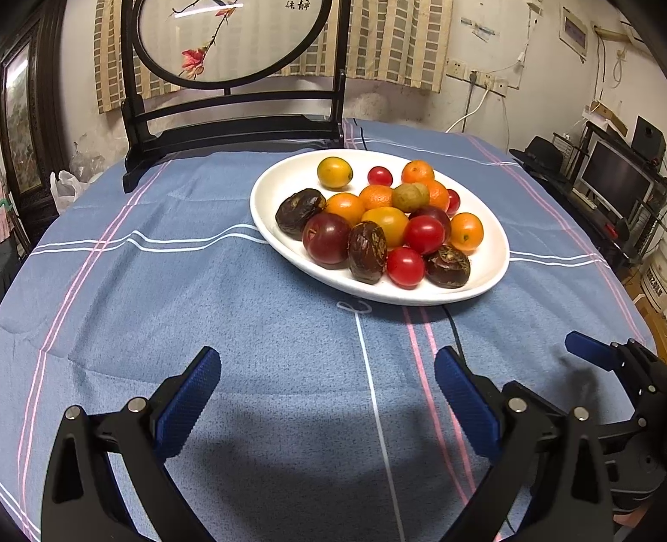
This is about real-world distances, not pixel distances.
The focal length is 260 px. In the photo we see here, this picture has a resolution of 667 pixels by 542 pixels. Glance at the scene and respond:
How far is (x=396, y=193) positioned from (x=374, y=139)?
307mm

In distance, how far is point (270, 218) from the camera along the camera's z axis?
223mm

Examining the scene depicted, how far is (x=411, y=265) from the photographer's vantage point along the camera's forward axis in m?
0.183

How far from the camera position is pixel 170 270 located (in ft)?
0.645

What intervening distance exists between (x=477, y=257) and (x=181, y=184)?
1.216 feet

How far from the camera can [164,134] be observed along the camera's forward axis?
33.0 centimetres

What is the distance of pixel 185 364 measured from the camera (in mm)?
142

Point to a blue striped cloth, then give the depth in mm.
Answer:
[202,295], 182 mm

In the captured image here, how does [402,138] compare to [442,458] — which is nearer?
[442,458]

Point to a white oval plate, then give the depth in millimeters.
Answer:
(284, 174), 273 millimeters

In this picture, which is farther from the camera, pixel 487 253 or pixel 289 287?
pixel 487 253

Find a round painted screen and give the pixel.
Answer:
[228,37]

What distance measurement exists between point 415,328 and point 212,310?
0.146m

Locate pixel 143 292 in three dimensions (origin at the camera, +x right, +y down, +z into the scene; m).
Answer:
(-0.156, 0.017, 0.176)

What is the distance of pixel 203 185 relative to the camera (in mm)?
305

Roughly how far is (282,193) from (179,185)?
0.165 meters

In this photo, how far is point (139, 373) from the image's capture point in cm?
13.0

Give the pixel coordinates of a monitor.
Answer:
(614, 179)

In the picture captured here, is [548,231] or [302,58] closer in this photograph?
[548,231]

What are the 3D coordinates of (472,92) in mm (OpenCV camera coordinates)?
(623, -800, 861)

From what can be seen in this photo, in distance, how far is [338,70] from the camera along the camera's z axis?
30.8cm
